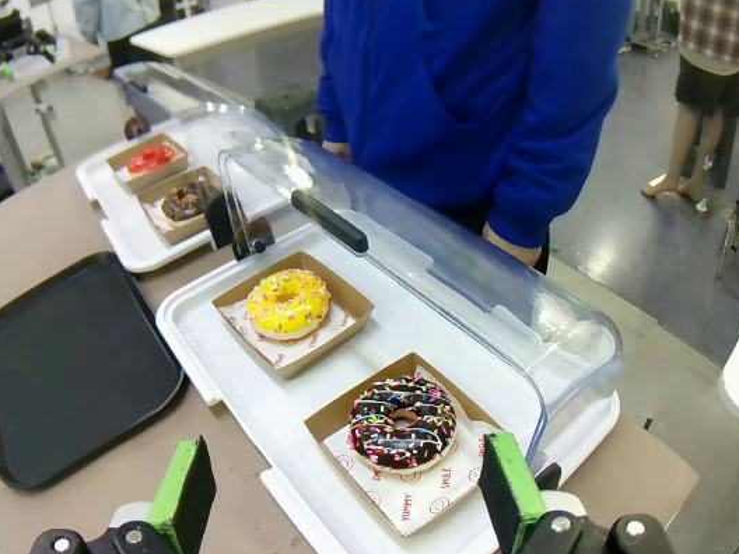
The yellow donut at [289, 304] sits 549 mm from the camera.
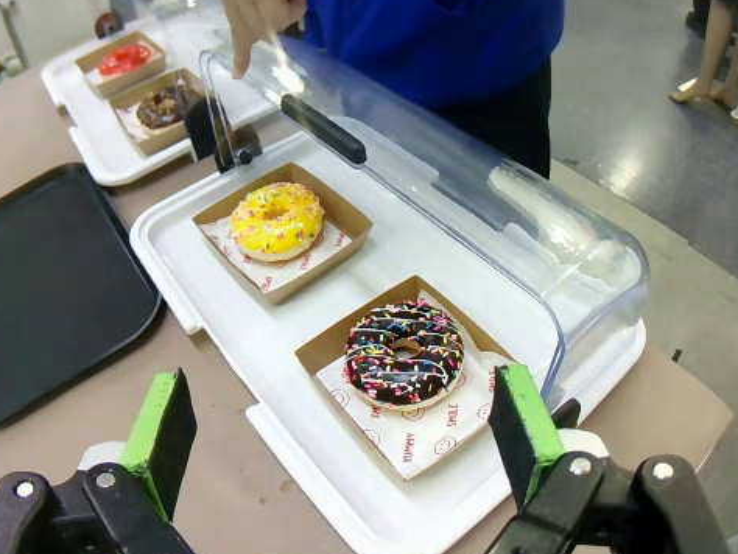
The yellow donut at [277, 218] sits 548 mm from the camera.
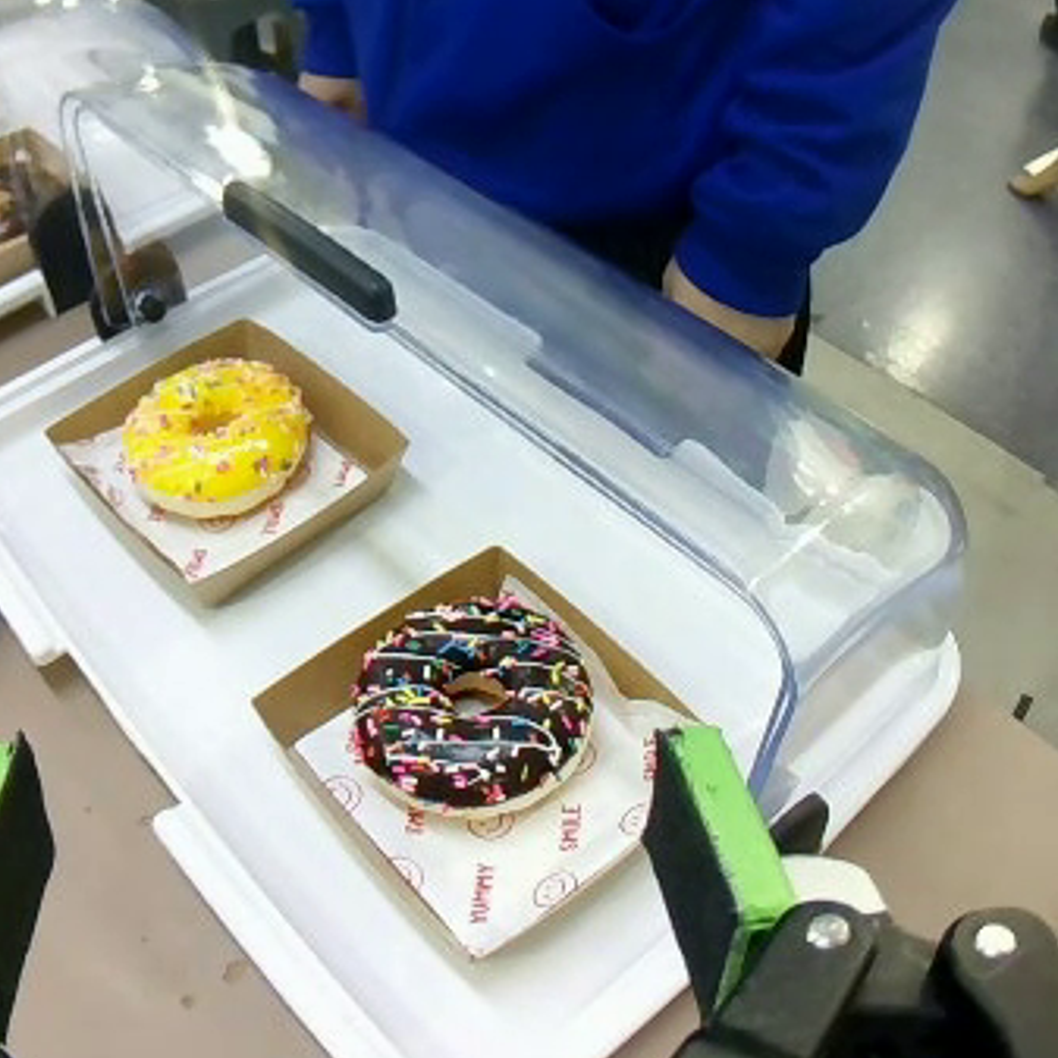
The white paper liner at [491, 877] sits 404 mm from the camera.
